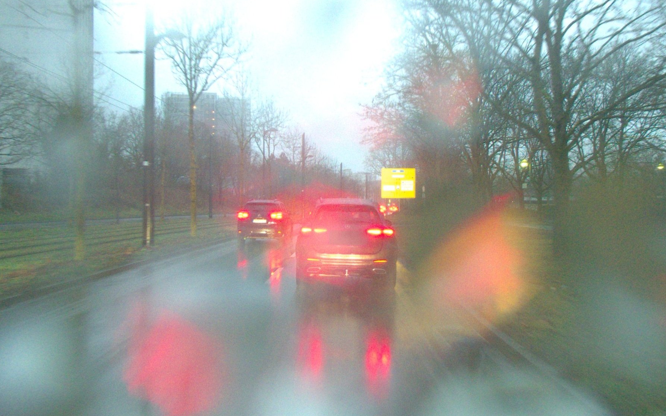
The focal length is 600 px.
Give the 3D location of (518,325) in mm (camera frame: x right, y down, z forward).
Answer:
(2170, 1307, 7037)

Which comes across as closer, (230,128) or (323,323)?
(323,323)

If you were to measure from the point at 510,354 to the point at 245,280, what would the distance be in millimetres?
4841

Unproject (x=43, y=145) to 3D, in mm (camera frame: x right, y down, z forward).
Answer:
(-29235, -5987, 61288)

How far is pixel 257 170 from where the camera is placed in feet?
72.6

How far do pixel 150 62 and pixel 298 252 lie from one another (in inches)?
403

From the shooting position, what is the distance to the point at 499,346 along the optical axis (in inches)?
264

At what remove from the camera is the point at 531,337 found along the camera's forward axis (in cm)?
648

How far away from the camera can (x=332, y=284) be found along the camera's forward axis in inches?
400

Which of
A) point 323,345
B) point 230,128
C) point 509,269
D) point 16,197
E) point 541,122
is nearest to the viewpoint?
point 323,345

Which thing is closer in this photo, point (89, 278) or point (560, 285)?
point (560, 285)

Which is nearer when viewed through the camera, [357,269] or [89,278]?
[357,269]

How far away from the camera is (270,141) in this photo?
4429cm

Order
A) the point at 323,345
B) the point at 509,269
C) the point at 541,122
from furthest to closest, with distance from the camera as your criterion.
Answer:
the point at 541,122 → the point at 509,269 → the point at 323,345

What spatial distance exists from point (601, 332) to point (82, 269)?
31.6ft

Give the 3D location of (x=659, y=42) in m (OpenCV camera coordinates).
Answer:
(5.38, -2.60, 9.87)

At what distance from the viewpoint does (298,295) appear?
10.00 m

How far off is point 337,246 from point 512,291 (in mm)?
2942

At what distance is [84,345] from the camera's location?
43.1 ft

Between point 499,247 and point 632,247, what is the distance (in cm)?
401

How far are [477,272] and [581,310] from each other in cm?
470

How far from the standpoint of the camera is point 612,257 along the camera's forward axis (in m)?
15.7

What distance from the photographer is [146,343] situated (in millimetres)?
6719
